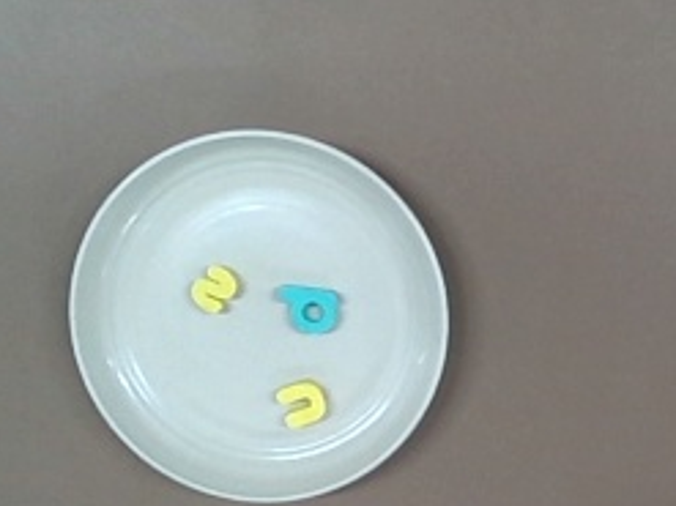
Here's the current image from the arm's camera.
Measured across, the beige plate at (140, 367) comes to 7.9 inches.
